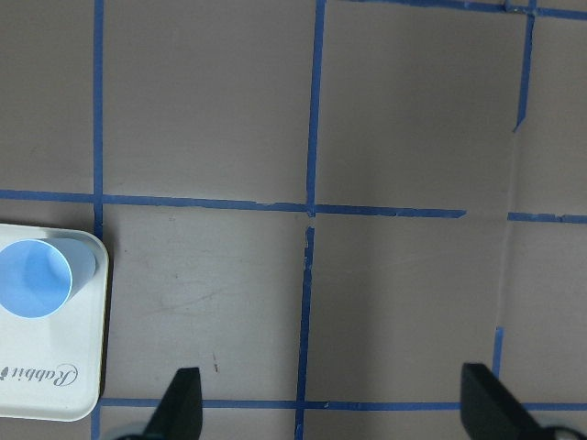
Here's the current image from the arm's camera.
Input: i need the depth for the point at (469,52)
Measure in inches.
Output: 19
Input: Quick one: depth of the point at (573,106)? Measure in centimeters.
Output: 50
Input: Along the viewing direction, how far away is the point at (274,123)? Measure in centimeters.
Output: 48
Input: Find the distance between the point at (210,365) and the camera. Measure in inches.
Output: 20
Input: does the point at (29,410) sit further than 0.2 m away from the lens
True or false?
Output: True.
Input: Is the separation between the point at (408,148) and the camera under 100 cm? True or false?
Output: True.
